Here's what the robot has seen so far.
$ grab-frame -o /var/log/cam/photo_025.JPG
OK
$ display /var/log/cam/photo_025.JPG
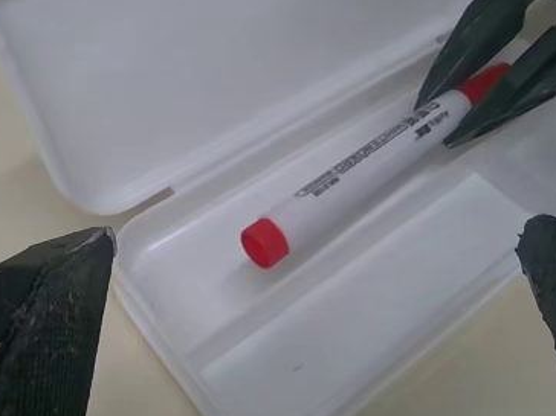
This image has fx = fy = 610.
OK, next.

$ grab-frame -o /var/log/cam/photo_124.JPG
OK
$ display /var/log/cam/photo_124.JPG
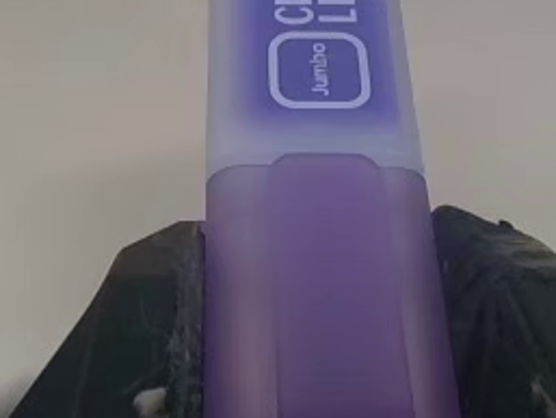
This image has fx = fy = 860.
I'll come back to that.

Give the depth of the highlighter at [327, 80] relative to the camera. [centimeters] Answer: 11.4
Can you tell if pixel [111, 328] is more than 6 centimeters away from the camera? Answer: yes
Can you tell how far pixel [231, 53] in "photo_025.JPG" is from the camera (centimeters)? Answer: 20.1
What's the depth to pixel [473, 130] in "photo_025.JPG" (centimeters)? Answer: 20.9
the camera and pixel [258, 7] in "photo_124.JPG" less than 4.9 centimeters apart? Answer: no
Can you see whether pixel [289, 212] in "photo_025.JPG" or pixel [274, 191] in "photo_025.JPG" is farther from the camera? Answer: pixel [274, 191] in "photo_025.JPG"
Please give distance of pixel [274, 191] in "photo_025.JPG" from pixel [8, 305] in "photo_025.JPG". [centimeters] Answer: 15.9
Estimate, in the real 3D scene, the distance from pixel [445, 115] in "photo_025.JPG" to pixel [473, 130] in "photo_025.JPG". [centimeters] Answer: 1.1
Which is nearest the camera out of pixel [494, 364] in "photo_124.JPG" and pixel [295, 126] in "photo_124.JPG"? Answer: pixel [494, 364] in "photo_124.JPG"
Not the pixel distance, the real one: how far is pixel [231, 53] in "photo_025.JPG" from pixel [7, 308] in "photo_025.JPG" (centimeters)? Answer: 14.7
